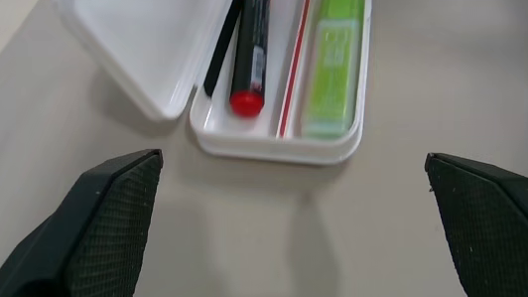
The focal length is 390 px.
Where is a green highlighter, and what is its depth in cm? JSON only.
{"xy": [330, 103], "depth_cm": 19.7}
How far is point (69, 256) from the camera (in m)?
0.06
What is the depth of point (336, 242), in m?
0.17
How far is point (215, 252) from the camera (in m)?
0.17
